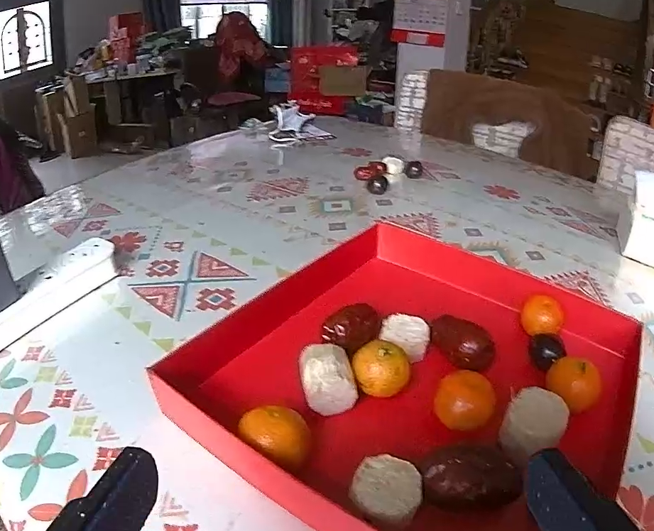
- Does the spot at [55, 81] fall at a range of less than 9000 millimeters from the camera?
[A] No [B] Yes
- [B] Yes
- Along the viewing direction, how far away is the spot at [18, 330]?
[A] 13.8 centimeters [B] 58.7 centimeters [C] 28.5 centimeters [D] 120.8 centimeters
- [C] 28.5 centimeters
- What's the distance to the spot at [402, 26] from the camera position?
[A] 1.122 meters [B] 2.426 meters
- [B] 2.426 meters
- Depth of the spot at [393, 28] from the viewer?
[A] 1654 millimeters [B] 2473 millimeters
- [B] 2473 millimeters
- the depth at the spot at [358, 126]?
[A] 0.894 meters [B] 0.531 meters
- [A] 0.894 meters
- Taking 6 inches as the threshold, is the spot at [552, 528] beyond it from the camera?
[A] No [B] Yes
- [A] No
